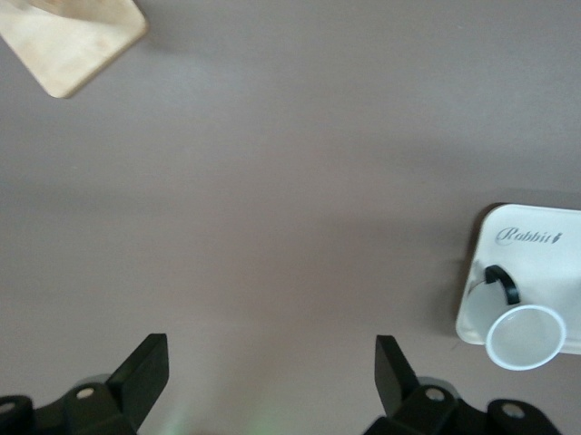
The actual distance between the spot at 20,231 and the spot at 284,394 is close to 485mm.
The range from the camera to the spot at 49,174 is 493mm.
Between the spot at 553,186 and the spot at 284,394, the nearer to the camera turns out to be the spot at 553,186.
